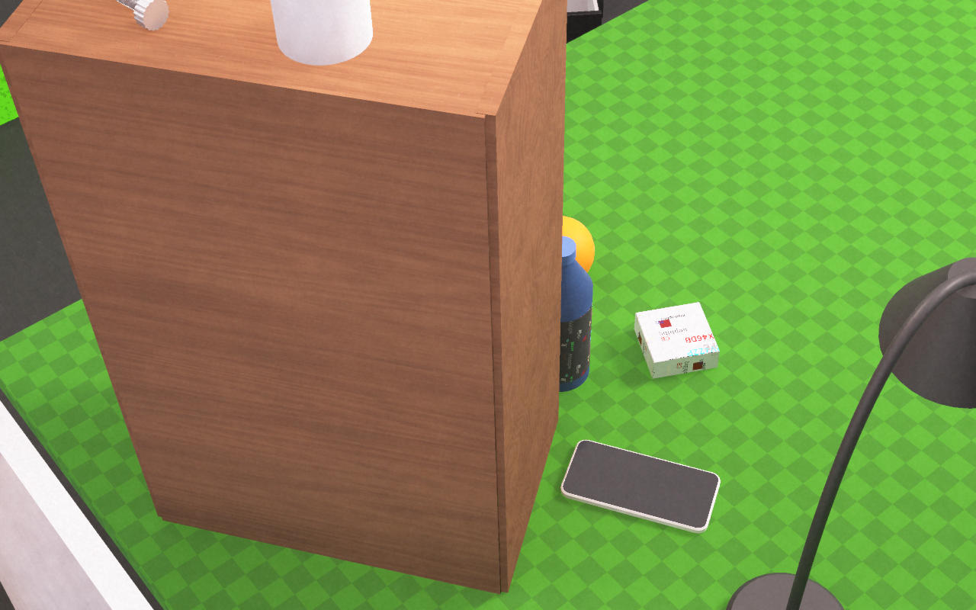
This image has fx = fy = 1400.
- How far is the box @ column 676, row 340 to the phone @ column 641, row 486, in meters? Leave out the unit.
= 0.19
- How far from the camera would you say the box @ column 676, row 340 is, in meters? Leave out the unit.
= 1.55
- Estimate depth: the point at column 260, row 522. Use meters. Leave out the unit.
= 1.39
- The phone @ column 641, row 486 further away than the point at column 538, row 313?
= yes
- Which of the point at column 489, row 217 or the point at column 630, row 498 is the shorter distance from the camera?
= point at column 489, row 217
